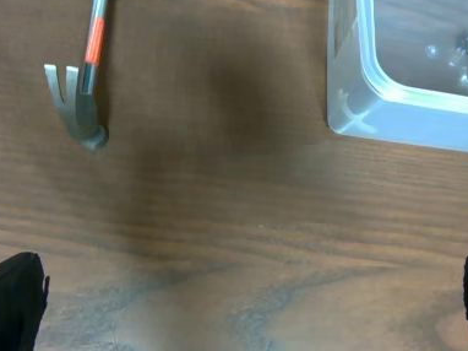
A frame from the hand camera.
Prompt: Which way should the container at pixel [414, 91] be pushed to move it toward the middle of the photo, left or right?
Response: left

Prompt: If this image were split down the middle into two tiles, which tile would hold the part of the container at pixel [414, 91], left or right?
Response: right

